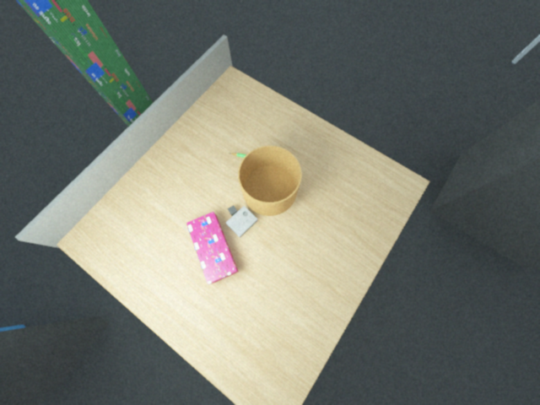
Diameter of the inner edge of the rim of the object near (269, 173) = 9.1 in
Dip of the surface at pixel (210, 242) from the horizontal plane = 0°
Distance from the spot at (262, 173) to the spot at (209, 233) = 13.9 in
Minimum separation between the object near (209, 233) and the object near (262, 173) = 5.3 in
